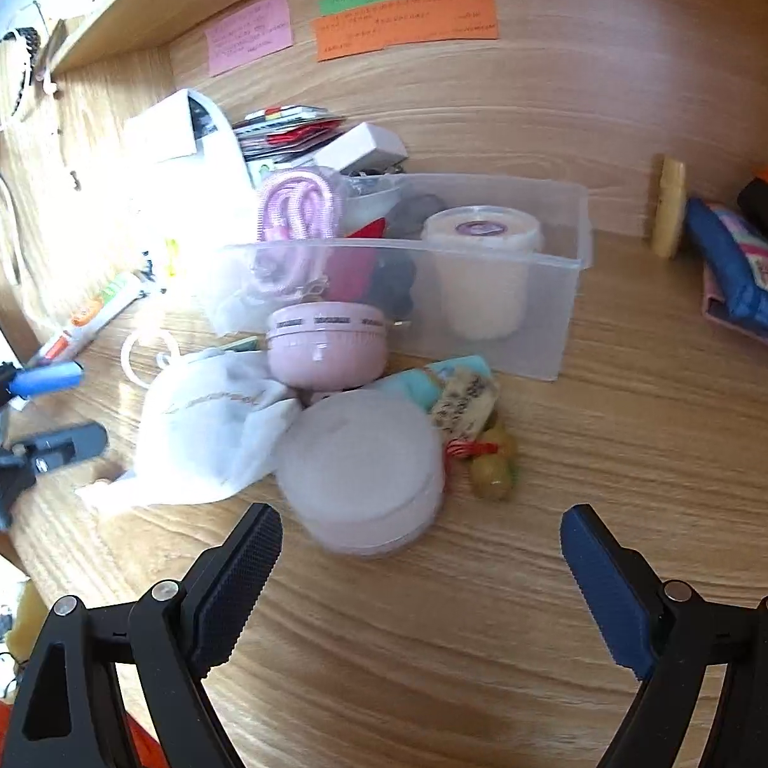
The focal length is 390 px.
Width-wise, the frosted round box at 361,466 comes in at 6.2 cm.
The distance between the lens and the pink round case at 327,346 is 17.3 cm.
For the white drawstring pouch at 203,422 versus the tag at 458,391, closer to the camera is the white drawstring pouch.
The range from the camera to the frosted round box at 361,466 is 14.3 cm.
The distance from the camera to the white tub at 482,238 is 19.2 cm.
